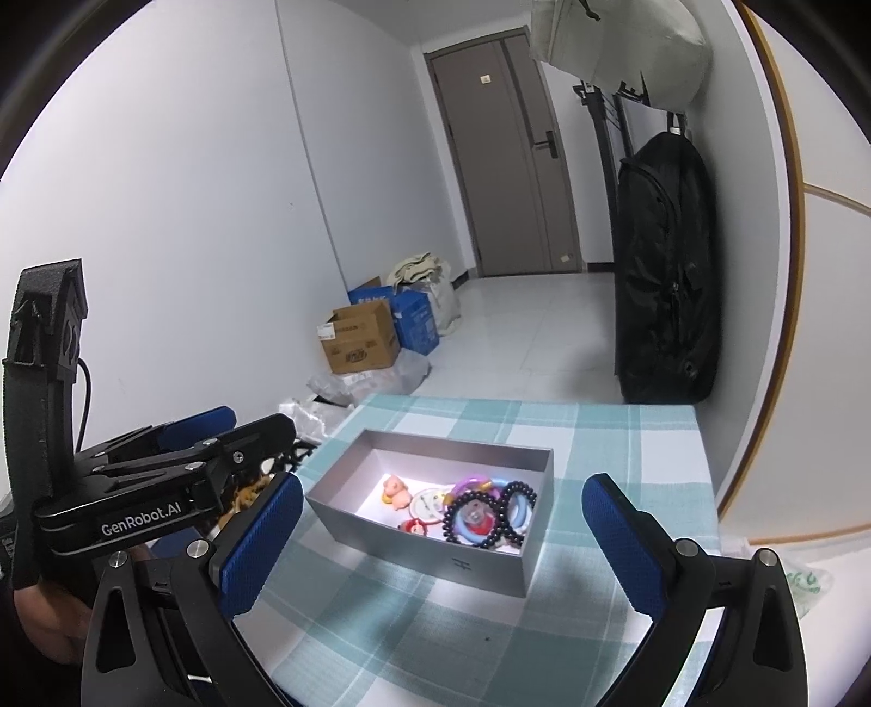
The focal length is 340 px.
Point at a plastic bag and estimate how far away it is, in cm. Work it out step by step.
Location: (406, 374)
Endpoints: (321, 396), (429, 364)
Size in pixels = √((429 - 321)² + (396 - 364)²) = 113 px
Physical size ≈ 45.0 cm
Depth = focal length · physical size / size in pixels = 340 · 45.0 / 113 = 135.4 cm
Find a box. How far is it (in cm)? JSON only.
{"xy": [358, 340], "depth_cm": 120.8}
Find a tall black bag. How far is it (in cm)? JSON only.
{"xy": [667, 264], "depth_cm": 34.2}
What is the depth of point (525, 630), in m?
0.17
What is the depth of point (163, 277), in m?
0.70
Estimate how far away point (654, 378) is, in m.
0.43
